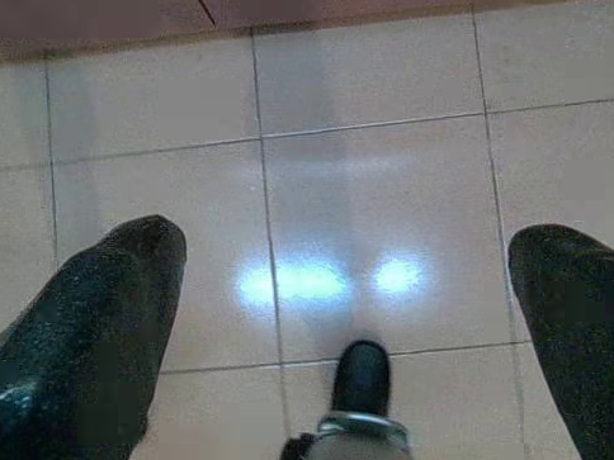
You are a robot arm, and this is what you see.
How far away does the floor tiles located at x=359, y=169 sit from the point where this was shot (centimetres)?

It's about 66.2 centimetres away.

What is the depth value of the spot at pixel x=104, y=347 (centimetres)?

It's about 6.5 centimetres away.

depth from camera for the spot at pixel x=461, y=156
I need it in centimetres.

I'd say 65.2 centimetres.

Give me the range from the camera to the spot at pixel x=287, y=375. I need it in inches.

I'd say 26.3 inches.

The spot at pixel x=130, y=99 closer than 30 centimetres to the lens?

No

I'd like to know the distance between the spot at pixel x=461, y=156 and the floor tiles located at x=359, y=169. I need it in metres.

That's roughly 0.131 metres.

